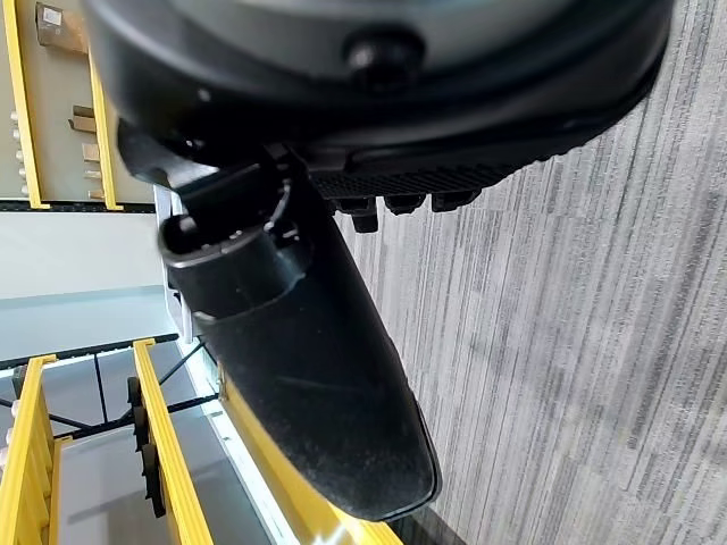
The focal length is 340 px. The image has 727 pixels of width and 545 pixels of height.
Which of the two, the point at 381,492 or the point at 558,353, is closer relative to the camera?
the point at 381,492

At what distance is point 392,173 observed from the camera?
67 millimetres

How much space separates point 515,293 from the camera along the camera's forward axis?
0.72 m

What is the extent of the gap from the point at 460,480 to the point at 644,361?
562 millimetres

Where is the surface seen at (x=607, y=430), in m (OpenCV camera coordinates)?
(0.435, 0.262, 0.608)

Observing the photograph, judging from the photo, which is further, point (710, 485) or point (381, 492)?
point (710, 485)

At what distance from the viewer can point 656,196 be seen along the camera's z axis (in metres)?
0.52

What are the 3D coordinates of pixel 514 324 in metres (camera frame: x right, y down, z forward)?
(0.325, 0.086, 0.734)

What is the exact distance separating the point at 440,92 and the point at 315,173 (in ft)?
0.09

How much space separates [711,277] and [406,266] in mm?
632

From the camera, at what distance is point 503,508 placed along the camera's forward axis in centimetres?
80.2

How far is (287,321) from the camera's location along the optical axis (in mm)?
63

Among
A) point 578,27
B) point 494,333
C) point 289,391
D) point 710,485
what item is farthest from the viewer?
point 494,333

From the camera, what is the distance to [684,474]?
0.52 m

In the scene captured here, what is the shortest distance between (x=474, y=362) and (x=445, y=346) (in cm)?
9.0

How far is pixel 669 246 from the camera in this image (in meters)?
0.51

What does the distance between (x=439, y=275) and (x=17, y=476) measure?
49.66 inches

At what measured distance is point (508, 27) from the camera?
0.04m

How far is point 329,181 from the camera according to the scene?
7.0 cm

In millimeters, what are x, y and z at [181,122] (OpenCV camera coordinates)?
(-26, -23, 49)

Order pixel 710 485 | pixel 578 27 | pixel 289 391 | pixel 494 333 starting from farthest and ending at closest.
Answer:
pixel 494 333 > pixel 710 485 > pixel 289 391 > pixel 578 27

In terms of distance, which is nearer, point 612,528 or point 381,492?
point 381,492
